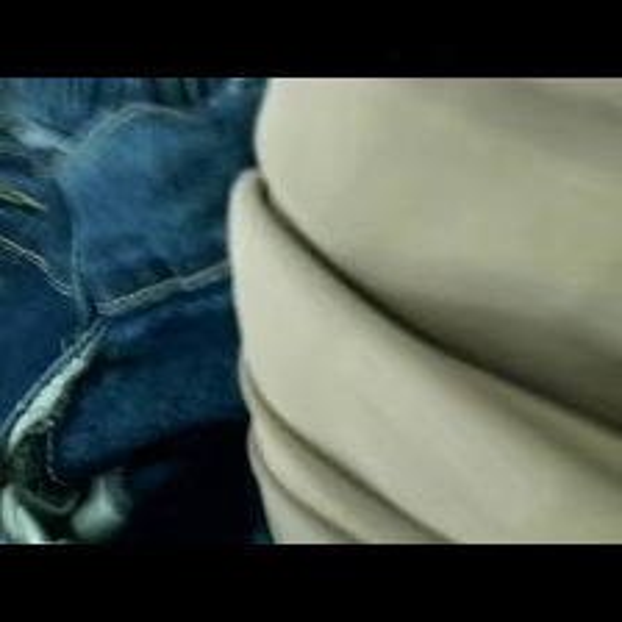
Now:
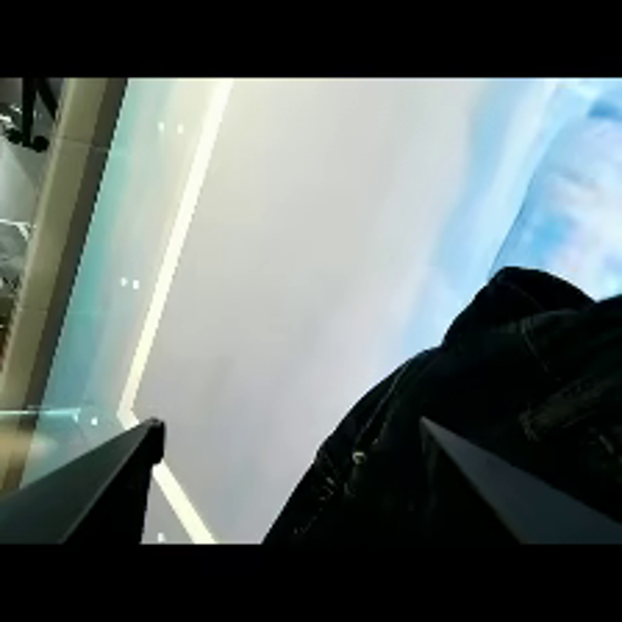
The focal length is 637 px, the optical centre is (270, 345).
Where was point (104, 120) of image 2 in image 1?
out of view
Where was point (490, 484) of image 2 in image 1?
on the gripper
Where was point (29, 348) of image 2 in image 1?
out of view
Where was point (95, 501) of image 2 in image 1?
on the gripper
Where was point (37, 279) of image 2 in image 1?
out of view
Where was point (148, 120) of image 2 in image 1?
out of view
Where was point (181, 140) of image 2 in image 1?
out of view
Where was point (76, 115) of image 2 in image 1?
out of view
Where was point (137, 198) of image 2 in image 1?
out of view
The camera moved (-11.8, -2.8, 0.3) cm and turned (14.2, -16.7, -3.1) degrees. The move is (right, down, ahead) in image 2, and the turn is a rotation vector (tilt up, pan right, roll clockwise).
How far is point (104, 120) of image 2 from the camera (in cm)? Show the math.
Match in image 1: out of view, so can't triangulate
Depth ≈ 65.2 cm
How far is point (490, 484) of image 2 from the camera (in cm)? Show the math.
Match in image 1: it moves with the camera, so can't triangulate
Depth ≈ 14.6 cm
